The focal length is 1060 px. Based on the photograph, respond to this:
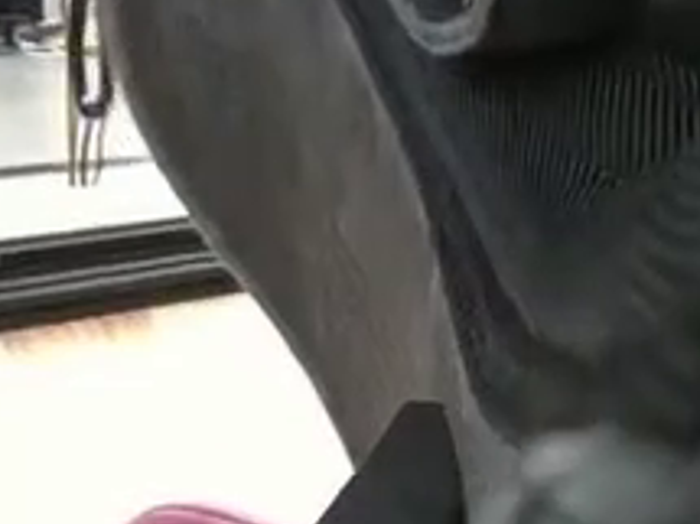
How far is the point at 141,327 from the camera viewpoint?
56.8 cm

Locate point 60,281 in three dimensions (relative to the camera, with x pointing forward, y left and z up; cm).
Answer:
(56.8, 15.5, -1.0)

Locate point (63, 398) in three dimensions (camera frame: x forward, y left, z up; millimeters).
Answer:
(504, 136, -65)

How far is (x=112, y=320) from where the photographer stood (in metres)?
0.57

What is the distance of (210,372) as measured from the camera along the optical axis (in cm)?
53.5

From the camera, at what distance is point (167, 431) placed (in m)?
0.49

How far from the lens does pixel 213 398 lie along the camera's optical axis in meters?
0.51

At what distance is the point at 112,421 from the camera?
491 mm

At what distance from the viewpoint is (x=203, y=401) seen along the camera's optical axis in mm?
514

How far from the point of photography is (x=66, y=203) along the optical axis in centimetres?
64.3

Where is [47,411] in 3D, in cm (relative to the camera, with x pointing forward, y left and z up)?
(49.4, 14.1, -7.0)

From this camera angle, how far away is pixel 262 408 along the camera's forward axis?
0.51 metres
